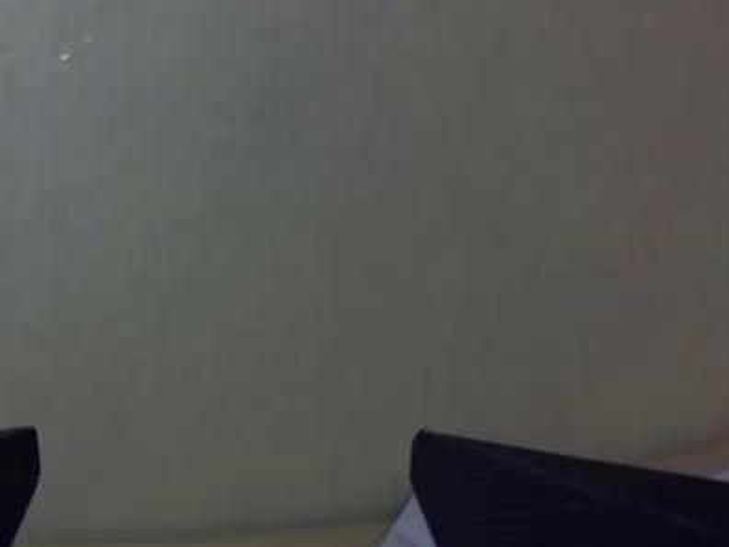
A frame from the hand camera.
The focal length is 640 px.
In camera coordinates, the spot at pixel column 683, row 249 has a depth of 63.6 cm.
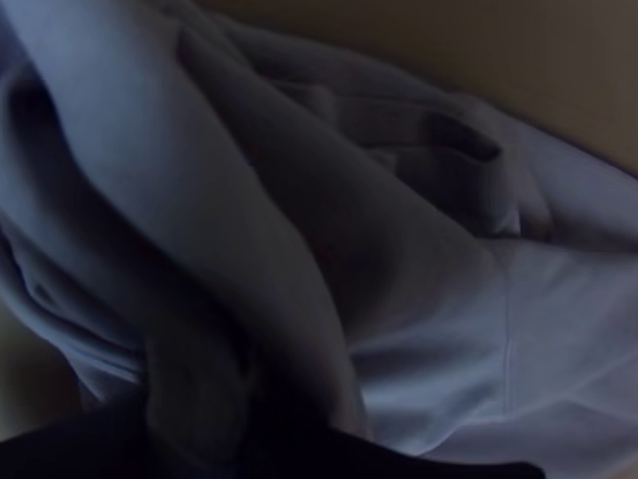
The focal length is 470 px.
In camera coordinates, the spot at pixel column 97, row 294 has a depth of 8.9 cm.
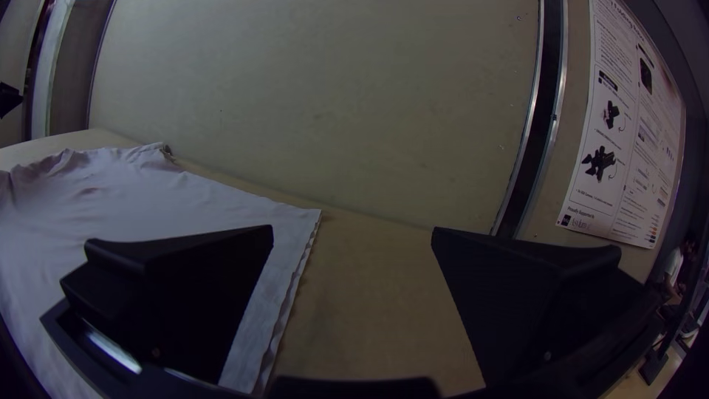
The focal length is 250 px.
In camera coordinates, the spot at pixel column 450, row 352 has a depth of 20.8 cm.
